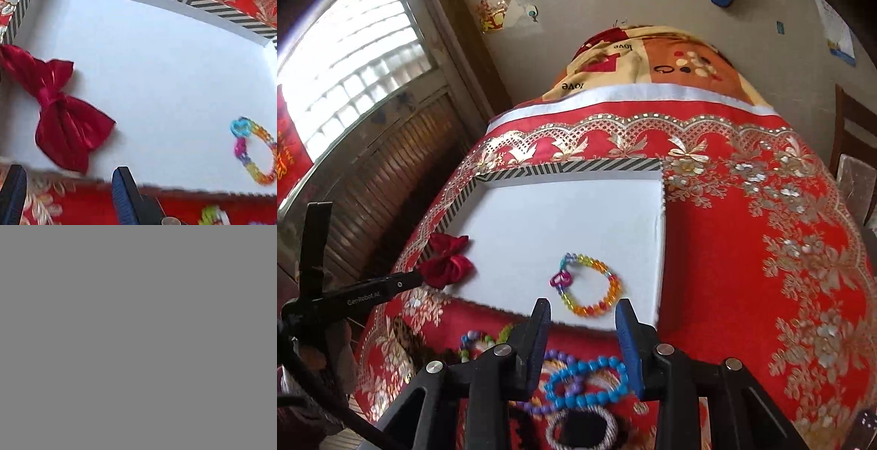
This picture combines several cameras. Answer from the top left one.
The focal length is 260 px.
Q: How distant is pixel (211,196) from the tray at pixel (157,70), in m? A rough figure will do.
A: Around 0.13 m.
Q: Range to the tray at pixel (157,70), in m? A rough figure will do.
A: Around 0.26 m.
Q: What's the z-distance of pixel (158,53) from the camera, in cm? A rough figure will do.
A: Around 27 cm.
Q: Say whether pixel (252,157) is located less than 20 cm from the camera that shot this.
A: Nope.
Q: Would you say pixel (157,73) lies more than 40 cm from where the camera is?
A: Nope.
